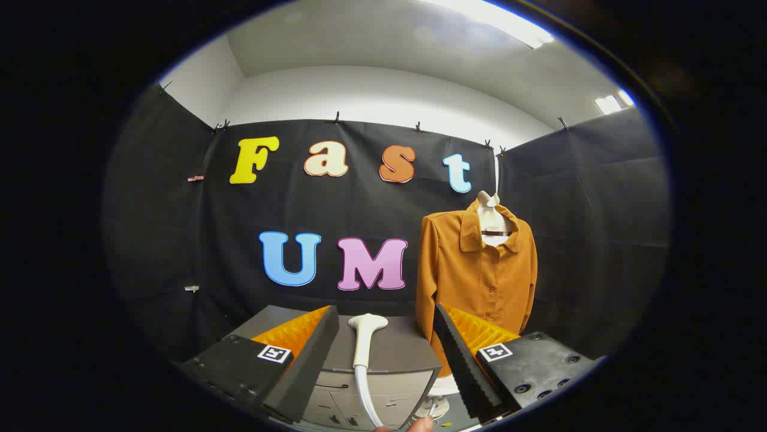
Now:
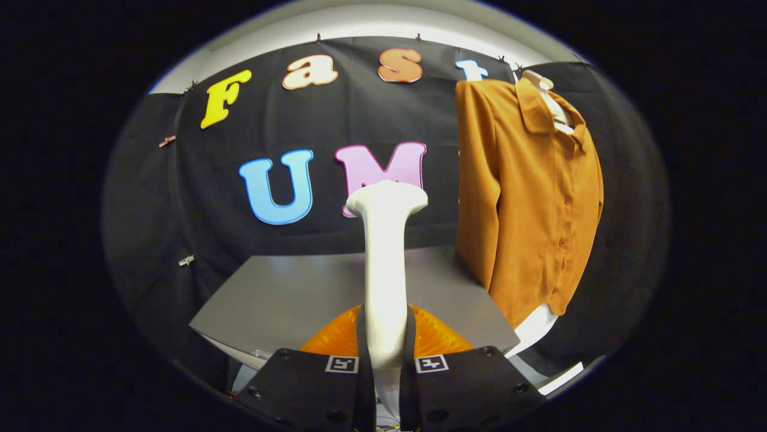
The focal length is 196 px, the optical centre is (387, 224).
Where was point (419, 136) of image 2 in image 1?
[403, 233]
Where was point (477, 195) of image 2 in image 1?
[421, 291]
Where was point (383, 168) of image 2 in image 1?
[373, 258]
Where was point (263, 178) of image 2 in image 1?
[279, 248]
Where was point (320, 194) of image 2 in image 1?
[322, 270]
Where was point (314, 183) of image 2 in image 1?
[319, 262]
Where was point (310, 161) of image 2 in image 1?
[318, 243]
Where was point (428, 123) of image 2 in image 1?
[411, 222]
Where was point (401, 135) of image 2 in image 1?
[389, 232]
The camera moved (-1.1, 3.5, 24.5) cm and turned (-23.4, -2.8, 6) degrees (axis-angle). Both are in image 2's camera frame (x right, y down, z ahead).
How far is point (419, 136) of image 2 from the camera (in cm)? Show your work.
Same point in image 1: (403, 233)
Lens distortion: too large to triangulate
Depth by eye ≈ 73.0 cm
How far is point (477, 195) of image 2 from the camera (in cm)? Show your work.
Same point in image 1: (421, 291)
Lens distortion: too large to triangulate
Depth by eye ≈ 27.2 cm
